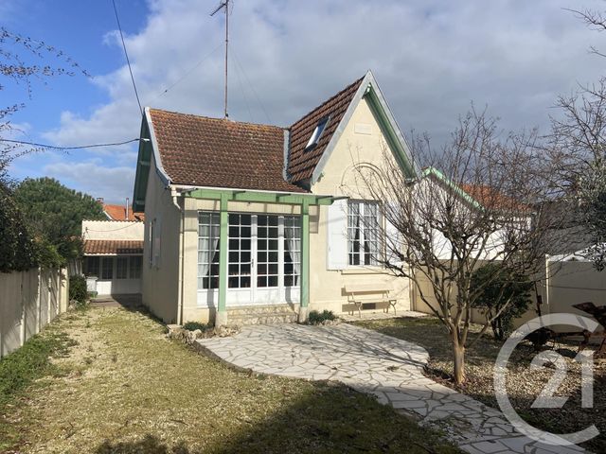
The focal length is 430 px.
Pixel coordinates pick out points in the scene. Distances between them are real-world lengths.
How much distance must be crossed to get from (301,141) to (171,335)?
814 cm

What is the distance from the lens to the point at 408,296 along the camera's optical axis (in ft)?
48.9

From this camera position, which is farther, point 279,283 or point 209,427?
point 279,283

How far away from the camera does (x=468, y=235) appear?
6.32 metres

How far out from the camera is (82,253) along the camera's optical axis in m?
19.7

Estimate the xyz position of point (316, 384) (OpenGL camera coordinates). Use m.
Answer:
(0.21, -2.42, -6.59)

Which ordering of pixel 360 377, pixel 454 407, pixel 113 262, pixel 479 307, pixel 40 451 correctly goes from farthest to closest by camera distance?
pixel 113 262 > pixel 479 307 > pixel 360 377 > pixel 454 407 > pixel 40 451

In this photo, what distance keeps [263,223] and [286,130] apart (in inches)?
220

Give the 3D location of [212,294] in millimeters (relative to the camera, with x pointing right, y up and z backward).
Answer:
(-2469, -1848, -11711)

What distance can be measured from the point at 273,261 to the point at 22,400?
742cm

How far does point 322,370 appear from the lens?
7.34 m

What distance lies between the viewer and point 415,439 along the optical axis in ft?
15.5

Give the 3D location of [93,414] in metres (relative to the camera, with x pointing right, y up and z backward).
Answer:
(-2.67, -2.39, -5.45)

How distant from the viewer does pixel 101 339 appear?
35.2 ft

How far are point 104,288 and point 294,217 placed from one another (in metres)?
16.4

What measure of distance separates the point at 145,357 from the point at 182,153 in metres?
6.49

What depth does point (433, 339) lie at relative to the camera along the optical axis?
10031 millimetres

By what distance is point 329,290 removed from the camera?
13.1 m

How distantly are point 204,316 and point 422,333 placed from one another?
18.6 feet

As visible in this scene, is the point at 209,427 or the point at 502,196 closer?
the point at 209,427

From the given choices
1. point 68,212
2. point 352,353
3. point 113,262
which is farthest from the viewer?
point 68,212

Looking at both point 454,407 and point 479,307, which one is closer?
point 454,407

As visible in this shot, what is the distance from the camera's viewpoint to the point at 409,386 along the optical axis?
21.3 feet
